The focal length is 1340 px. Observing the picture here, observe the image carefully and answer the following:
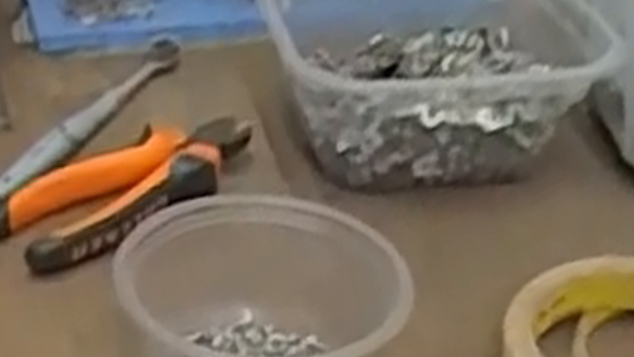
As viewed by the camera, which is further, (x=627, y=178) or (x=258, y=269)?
(x=627, y=178)

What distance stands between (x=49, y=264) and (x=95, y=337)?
0.190 ft

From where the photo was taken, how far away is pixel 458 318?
0.623m

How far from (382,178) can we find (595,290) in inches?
5.29

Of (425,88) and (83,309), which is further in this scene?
(425,88)

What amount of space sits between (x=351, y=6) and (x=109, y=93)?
6.05 inches

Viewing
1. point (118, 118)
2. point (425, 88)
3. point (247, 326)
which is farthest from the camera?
point (118, 118)

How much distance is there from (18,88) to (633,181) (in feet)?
1.097

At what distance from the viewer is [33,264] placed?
616mm

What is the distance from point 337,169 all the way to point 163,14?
0.220 m

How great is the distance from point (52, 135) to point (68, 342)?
6.00 inches

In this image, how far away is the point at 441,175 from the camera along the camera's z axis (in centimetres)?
69.3

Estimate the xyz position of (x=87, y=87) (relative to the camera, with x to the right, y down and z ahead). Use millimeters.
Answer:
(-130, -52, 753)

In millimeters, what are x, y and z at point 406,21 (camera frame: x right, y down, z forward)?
(52, -92, 795)

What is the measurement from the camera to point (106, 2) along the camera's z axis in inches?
32.57

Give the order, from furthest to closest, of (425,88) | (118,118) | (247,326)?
1. (118,118)
2. (425,88)
3. (247,326)

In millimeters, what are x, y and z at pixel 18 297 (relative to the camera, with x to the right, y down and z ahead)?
(-136, 54, 603)

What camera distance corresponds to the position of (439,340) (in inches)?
23.97

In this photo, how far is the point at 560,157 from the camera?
2.388ft

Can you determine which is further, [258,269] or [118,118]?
[118,118]

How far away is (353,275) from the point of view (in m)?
0.625

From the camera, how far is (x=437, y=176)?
69.4 centimetres

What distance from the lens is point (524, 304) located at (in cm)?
59.3
